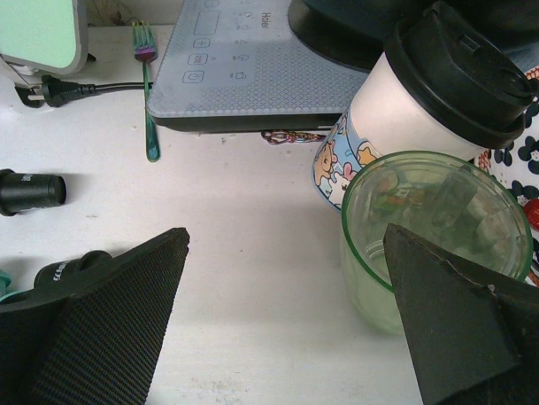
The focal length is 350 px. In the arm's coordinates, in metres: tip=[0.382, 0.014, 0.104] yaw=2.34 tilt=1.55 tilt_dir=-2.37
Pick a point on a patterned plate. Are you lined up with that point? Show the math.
Patterned plate: at (529, 167)
Going straight down, the gripper lands at: (284, 315)
Offset right in the image ≈ 0.171 m
Offset up in the image ≈ 0.083 m
Image right, in the arm's axes = (cos(yaw), sin(yaw)) = (cos(2.34), sin(2.34)) = (-0.696, 0.718)
Image up, in the arm's axes = (-sin(yaw), cos(yaw)) = (-0.718, -0.696)
Move = offset right × image right + offset up × image up = 0.171 × (-0.696, 0.718) + 0.083 × (-0.718, -0.696) = (-0.179, 0.065) m
Goal = tip + move = (0.382, 0.014) + (-0.179, 0.065) = (0.203, 0.079) m
Distance to move = √((-0.179)² + 0.065²) = 0.190 m
Lined up (within 0.02 m)? 0.190 ≥ 0.02, so no
